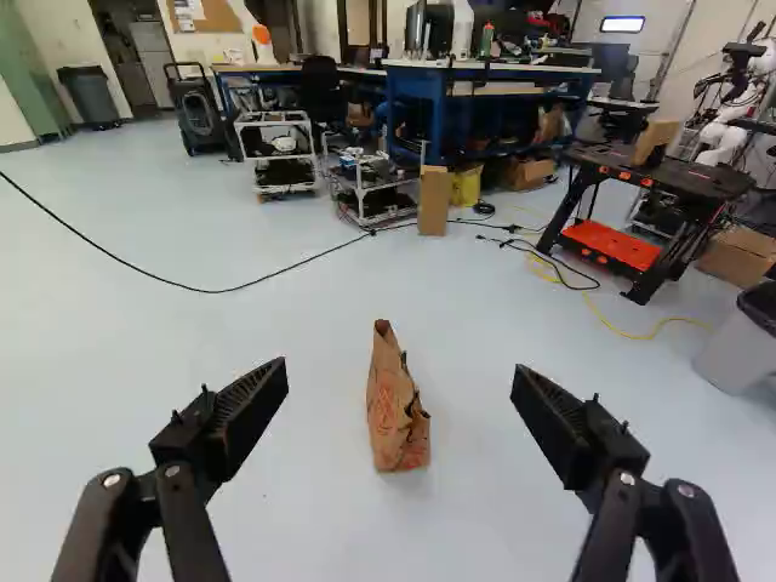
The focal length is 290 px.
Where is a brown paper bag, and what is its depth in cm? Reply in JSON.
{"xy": [394, 418], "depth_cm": 81.5}
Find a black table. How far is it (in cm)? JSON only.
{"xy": [701, 178], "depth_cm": 133.8}
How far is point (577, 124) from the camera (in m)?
2.817
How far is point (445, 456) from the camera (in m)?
0.958
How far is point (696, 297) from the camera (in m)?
1.626
